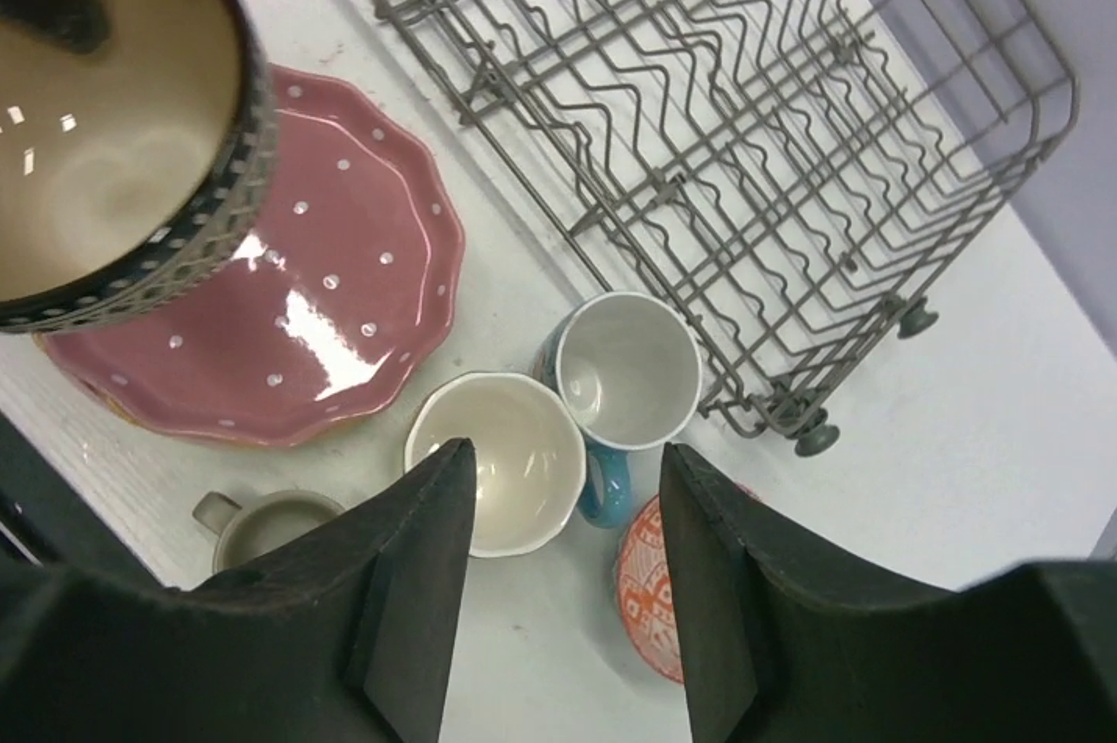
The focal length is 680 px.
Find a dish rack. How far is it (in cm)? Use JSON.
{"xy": [780, 142], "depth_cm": 53.7}
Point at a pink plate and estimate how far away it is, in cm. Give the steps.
Position in the image: (283, 351)
Edge pixels: (166, 431), (415, 137)
Span in the image = √((415 - 166)² + (431 - 137)²) = 385 px
Physical span ≈ 19.1 cm
Distance from the camera = focal length × physical span / span in the image = 680 × 19.1 / 385 = 33.7 cm
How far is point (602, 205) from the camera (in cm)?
41.6
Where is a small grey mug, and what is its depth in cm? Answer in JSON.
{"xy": [255, 528], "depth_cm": 32.9}
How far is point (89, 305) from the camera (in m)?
0.148
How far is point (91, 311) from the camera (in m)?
0.153
